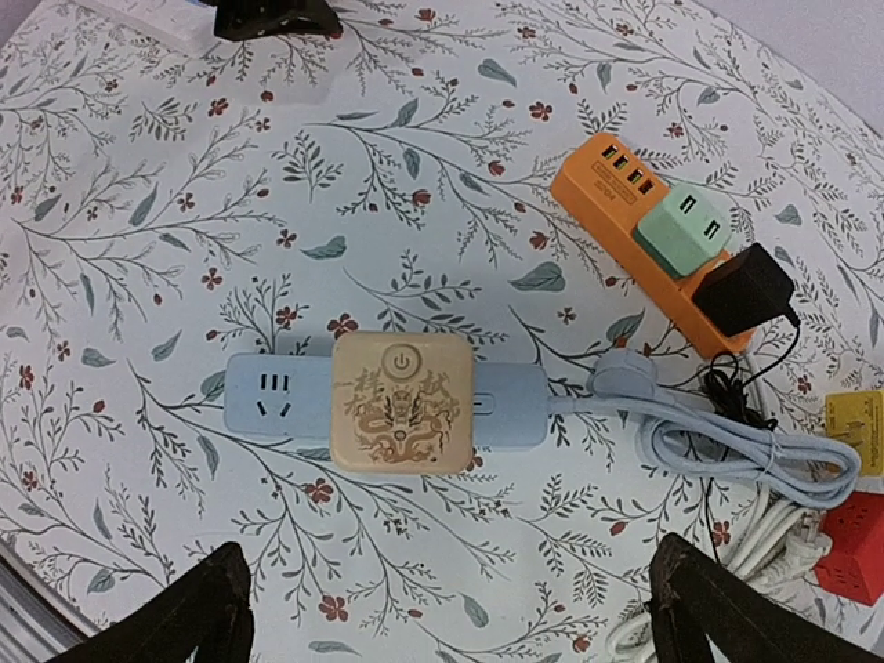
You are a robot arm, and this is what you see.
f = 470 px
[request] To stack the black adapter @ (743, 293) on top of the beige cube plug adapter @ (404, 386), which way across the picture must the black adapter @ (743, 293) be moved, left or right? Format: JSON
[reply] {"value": "left"}
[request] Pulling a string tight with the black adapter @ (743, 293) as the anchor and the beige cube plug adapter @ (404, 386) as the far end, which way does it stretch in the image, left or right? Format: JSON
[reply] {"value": "left"}
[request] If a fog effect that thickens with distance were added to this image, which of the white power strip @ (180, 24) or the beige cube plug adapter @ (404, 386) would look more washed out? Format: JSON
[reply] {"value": "the white power strip"}
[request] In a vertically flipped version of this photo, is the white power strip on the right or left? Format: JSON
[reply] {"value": "left"}
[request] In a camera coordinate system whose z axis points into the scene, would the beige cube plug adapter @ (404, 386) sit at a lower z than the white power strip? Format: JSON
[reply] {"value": "yes"}
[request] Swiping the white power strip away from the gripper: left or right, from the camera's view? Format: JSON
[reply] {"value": "left"}
